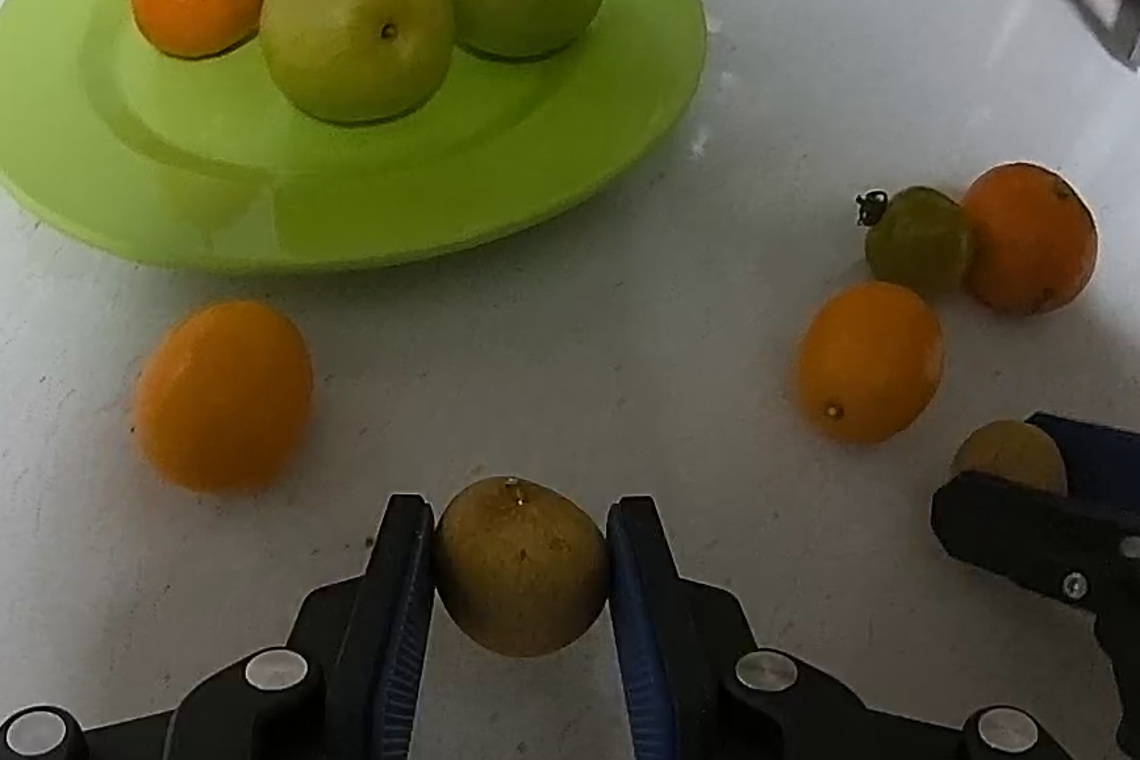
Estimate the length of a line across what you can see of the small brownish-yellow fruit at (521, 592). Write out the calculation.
Physical size ≈ 2.6 cm
Opposite edges: (521, 477), (521, 658)
Apparent size = 658 - 477 = 181 px
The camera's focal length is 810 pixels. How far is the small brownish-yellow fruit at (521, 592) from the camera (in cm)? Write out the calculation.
Depth = focal length × physical size / apparent size = 810 × 2.6 / 181 = 11.6 cm
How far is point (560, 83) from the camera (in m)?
0.21
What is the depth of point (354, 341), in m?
0.17
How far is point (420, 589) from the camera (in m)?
0.10
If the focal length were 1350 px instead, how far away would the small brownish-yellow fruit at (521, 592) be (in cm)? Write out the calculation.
Depth = focal length × physical size / apparent size = 1350 × 2.6 / 181 = 19.4 cm
